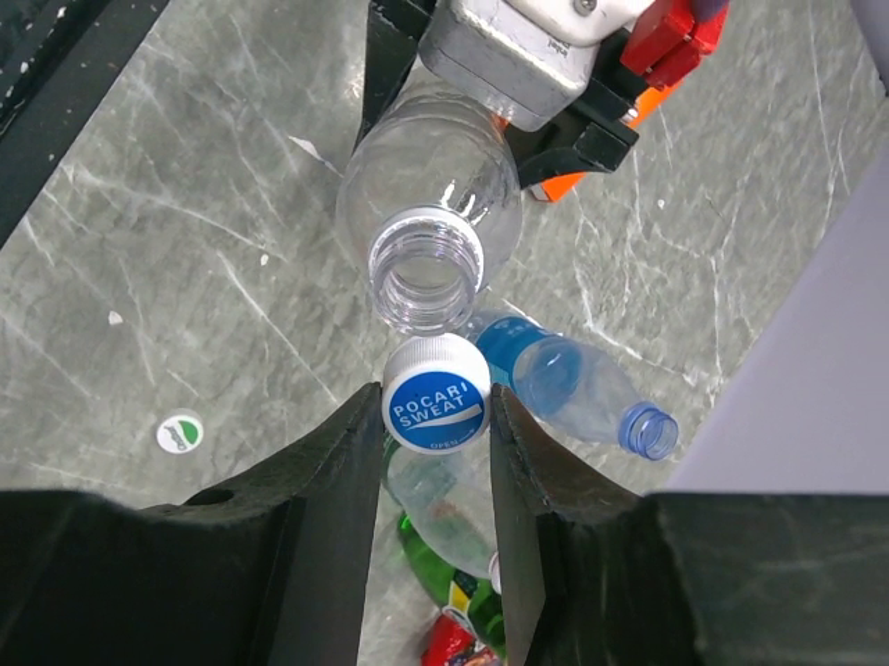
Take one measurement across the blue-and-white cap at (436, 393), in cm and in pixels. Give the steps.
Physical size ≈ 3.2 cm
Edges: (434, 454), (439, 336)
Size in pixels = √((439 - 434)² + (454 - 336)²) = 118 px
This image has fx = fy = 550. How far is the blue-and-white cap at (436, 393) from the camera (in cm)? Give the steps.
Depth = focal length × physical size / size in pixels = 550 × 3.2 / 118 = 14.9 cm
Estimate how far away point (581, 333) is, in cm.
56.5
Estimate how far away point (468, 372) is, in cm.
13.7
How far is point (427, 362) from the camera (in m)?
0.136
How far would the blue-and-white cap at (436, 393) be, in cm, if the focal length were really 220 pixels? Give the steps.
Depth = focal length × physical size / size in pixels = 220 × 3.2 / 118 = 6.0 cm
